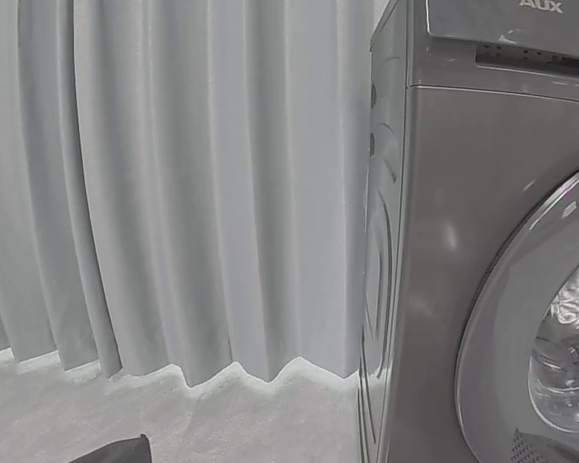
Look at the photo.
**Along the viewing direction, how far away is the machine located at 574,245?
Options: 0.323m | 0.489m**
0.323m

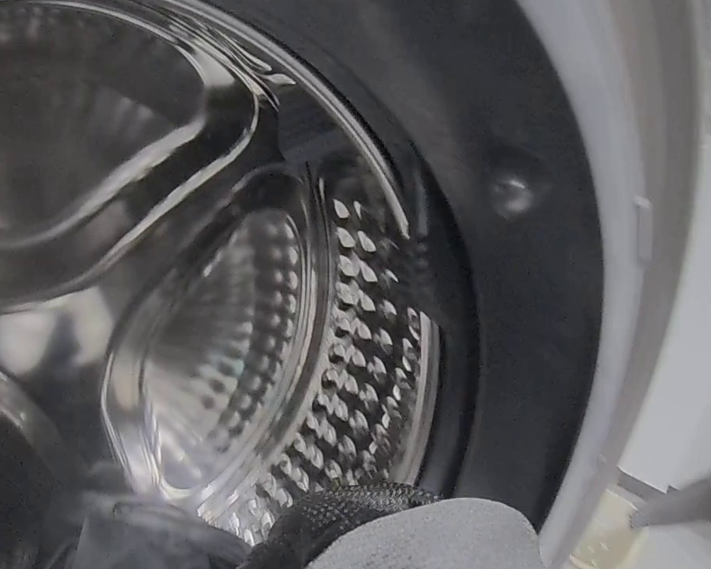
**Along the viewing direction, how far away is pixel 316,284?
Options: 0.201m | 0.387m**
0.387m

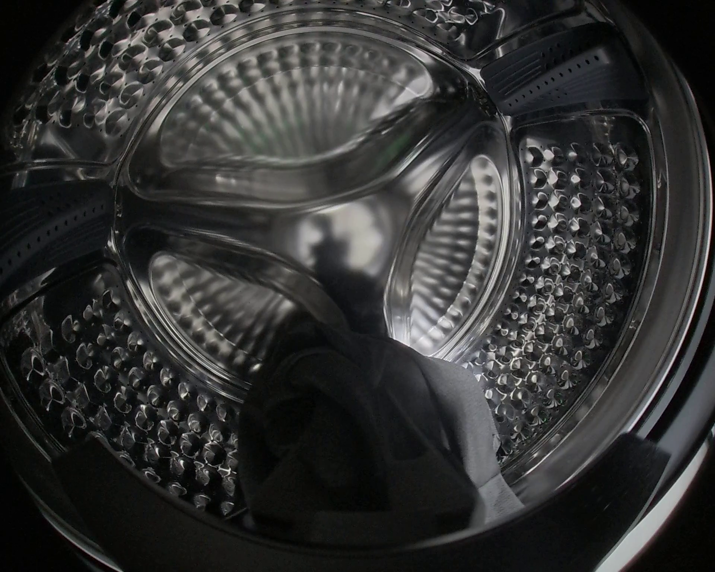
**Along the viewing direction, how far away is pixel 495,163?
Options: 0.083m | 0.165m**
0.165m

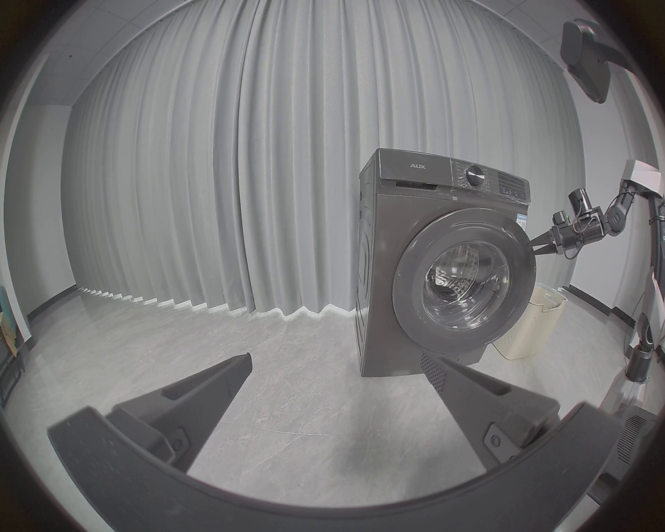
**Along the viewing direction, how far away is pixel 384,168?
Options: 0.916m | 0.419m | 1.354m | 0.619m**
0.419m

